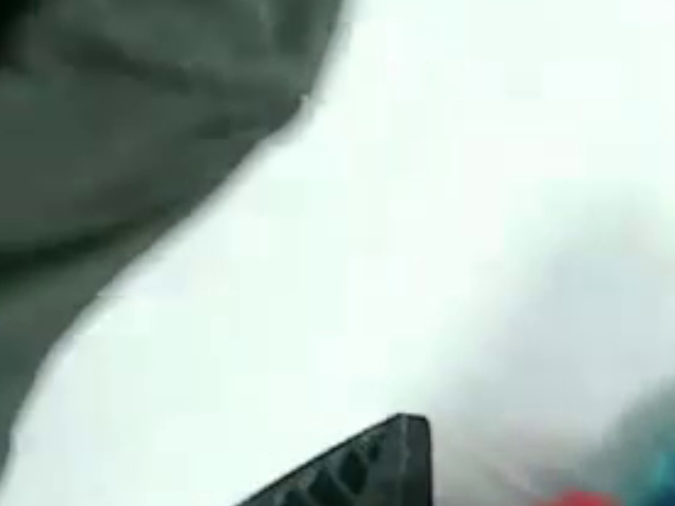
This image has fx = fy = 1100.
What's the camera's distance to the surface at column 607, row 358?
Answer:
The depth is 26.4 cm.
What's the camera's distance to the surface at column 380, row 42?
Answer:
The depth is 25.8 cm.
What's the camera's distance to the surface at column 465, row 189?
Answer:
The depth is 26.1 cm.
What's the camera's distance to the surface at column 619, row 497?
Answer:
The depth is 26.6 cm.
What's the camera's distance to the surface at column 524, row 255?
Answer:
The depth is 26.2 cm.
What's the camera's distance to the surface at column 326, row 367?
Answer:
The depth is 26.3 cm.
